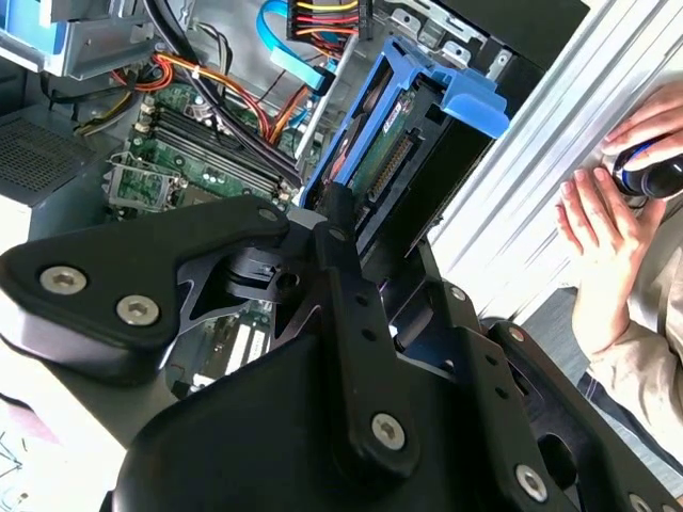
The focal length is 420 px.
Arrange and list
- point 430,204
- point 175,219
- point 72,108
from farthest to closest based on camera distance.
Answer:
point 72,108 → point 430,204 → point 175,219

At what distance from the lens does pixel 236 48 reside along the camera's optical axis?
391mm

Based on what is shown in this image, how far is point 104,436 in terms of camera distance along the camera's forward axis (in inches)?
2.38

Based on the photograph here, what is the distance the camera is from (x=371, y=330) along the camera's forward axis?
85mm

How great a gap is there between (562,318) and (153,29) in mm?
1744

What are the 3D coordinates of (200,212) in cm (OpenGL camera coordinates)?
(-3.3, 0.9, -9.8)

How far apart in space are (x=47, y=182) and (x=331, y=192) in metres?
0.293

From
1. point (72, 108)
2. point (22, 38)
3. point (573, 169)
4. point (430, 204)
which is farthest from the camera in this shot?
point (573, 169)

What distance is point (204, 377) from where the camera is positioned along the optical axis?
1.457 ft

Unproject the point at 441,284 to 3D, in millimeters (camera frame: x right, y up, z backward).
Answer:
(30, -9, -126)

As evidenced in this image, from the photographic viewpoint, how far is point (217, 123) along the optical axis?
0.391 m

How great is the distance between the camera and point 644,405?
562 mm

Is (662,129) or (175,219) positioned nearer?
(175,219)

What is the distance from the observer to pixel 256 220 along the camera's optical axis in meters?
0.107

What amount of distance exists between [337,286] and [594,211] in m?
0.435

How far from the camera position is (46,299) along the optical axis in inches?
2.46

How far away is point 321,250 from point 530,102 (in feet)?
1.258

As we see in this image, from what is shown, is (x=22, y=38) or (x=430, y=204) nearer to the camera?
(x=430, y=204)

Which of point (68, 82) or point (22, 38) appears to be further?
point (68, 82)

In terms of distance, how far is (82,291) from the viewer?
66mm

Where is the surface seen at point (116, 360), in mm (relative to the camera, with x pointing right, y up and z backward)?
(-34, -16, -64)

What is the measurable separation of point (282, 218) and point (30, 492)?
2862 millimetres

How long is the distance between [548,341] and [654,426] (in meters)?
1.305
